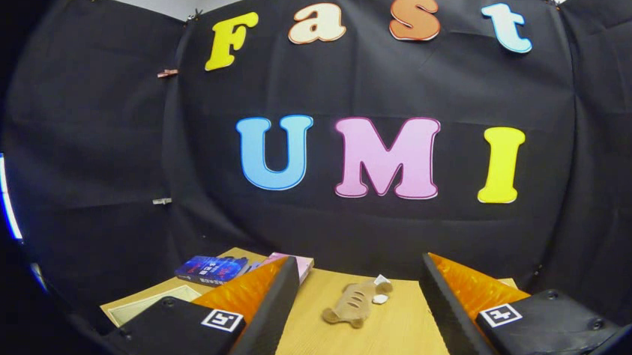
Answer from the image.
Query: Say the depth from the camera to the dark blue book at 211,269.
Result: Estimated at 0.758 m.
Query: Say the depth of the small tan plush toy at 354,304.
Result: Estimated at 0.561 m.
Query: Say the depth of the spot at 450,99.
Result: Estimated at 0.660 m.
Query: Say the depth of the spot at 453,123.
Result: Estimated at 0.671 m.
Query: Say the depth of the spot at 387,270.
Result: Estimated at 0.829 m.
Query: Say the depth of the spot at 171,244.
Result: Estimated at 1.128 m.
